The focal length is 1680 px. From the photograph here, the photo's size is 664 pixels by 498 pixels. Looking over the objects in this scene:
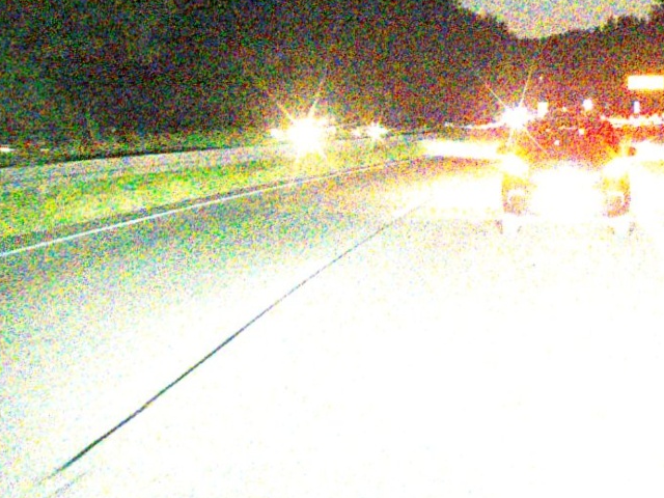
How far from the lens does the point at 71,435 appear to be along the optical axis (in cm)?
842

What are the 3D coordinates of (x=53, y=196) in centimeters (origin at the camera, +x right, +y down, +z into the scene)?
(-400, -75, 2505)

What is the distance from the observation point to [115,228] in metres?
24.0

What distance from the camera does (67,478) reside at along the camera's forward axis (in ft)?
24.5

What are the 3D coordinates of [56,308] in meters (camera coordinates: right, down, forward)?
(-2.19, 0.44, 14.01)

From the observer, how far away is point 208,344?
37.7 feet

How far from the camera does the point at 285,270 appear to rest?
17.2 metres

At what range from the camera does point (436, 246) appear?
20361 mm

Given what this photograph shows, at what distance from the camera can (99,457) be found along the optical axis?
7.96 meters

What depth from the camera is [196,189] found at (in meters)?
30.9

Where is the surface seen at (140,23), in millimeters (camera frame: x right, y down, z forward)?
(-8832, -10030, 79281)

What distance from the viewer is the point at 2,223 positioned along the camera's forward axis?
70.6 ft
